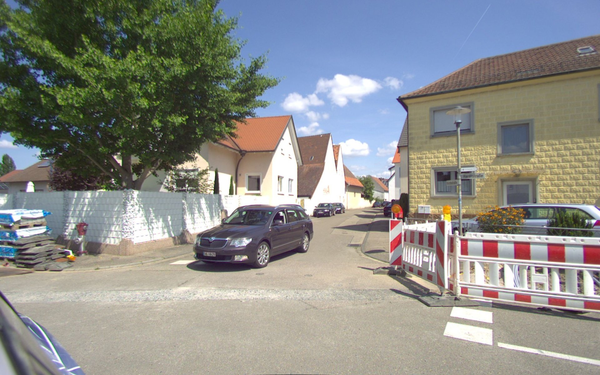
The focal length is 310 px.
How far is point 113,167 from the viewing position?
1081 centimetres

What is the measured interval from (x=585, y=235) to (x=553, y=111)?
26.7 ft

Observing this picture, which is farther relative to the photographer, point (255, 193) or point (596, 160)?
point (255, 193)

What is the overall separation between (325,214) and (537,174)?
64.8 ft

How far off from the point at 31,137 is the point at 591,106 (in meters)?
19.8

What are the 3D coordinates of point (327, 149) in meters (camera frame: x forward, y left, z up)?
(42.23, -4.43, 4.92)

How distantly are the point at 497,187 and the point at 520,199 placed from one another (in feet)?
3.35

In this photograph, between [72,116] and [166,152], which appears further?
[166,152]

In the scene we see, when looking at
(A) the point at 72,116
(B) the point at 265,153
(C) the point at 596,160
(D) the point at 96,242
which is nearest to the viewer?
(A) the point at 72,116

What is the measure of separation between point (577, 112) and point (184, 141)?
15.1 metres

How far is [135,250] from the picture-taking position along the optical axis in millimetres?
9560

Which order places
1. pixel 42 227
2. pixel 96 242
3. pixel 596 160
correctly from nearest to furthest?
pixel 42 227 < pixel 96 242 < pixel 596 160

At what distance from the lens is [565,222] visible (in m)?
7.41

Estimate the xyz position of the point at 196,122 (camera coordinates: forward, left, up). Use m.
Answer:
(10.27, 3.25, 2.07)

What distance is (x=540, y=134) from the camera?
42.6ft

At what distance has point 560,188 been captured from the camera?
12.6m

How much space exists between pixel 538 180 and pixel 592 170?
1.72m

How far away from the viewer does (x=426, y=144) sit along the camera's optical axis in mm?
15382

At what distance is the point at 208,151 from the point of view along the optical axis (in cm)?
1914

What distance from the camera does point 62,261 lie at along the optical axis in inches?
337

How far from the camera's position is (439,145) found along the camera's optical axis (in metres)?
15.0

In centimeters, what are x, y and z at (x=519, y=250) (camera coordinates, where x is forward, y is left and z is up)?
(466, -335, -93)

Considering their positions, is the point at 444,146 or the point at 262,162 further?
the point at 262,162
